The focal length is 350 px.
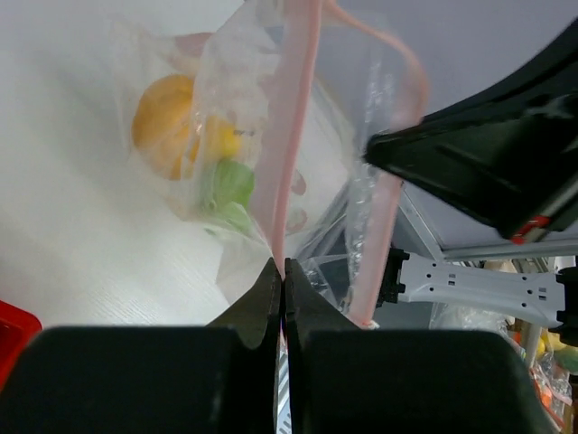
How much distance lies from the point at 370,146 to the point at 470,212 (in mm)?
65

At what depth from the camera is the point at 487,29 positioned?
1.687 feet

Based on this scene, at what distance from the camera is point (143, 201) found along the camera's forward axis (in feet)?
1.457

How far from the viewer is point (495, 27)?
0.508m

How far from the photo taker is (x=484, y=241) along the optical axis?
777mm

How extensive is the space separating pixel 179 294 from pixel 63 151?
8.53 inches

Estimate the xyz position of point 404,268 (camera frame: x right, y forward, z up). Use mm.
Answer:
(157, 485, -67)

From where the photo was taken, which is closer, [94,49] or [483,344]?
[483,344]

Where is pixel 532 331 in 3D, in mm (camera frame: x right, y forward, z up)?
(667, 959, -306)

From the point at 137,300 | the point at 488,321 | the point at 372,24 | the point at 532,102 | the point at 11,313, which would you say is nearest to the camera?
the point at 532,102

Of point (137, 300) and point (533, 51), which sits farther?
point (533, 51)

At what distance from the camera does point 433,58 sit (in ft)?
1.912

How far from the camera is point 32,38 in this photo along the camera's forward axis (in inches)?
15.54

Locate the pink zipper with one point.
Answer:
(291, 136)

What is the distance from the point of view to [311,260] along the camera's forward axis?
0.583m

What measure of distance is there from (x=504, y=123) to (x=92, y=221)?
41.2 centimetres

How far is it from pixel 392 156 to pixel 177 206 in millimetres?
347

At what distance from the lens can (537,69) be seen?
0.553 ft
